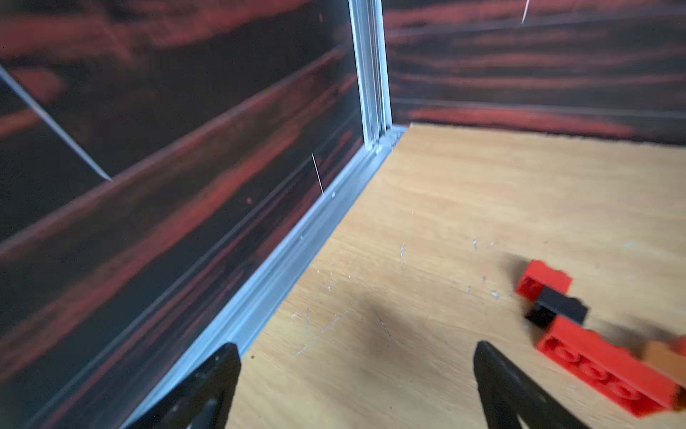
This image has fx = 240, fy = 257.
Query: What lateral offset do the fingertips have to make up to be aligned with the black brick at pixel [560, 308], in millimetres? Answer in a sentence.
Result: The side offset from the fingertips to the black brick at pixel [560, 308] works out to 165 mm right.
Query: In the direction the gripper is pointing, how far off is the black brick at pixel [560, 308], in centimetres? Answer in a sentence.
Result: Looking down the gripper's axis, the fingertips are behind the black brick at pixel [560, 308] by 7.6 cm.
